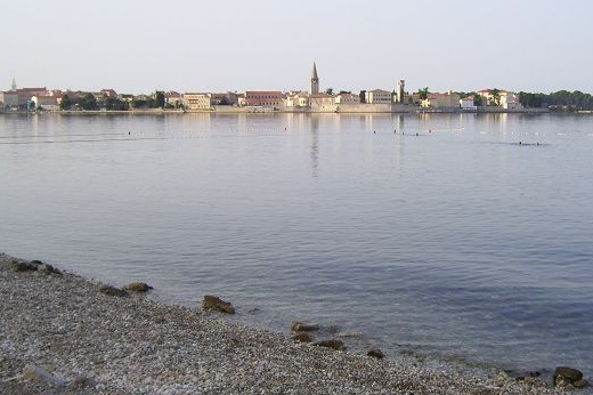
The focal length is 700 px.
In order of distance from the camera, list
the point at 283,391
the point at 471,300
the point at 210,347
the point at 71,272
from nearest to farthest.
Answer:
the point at 283,391, the point at 210,347, the point at 471,300, the point at 71,272

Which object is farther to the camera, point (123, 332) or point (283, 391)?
point (123, 332)

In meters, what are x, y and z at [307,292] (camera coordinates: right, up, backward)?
(0.24, -2.11, -15.64)

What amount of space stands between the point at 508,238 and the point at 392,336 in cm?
1031

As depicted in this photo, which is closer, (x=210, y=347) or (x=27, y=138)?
(x=210, y=347)

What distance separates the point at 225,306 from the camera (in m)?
14.1

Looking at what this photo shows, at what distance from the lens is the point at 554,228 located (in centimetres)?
2350

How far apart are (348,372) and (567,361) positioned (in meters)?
3.88

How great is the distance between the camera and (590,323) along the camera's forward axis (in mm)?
13340

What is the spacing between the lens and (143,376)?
9719 millimetres

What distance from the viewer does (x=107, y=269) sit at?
18499mm

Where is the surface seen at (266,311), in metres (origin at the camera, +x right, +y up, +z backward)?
(-0.61, -2.30, -14.34)

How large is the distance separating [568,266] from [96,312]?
463 inches

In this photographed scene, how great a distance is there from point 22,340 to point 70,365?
149cm

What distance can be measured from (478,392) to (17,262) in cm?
1268

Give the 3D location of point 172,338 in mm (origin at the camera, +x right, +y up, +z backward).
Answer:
(-1993, -2272, -11495)

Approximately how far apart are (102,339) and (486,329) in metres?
6.81

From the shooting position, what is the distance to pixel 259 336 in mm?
12143

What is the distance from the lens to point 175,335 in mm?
11714

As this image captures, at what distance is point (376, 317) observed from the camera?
13796 millimetres

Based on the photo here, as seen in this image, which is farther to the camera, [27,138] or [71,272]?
[27,138]

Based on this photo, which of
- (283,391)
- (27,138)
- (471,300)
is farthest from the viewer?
(27,138)

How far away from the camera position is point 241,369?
33.0ft
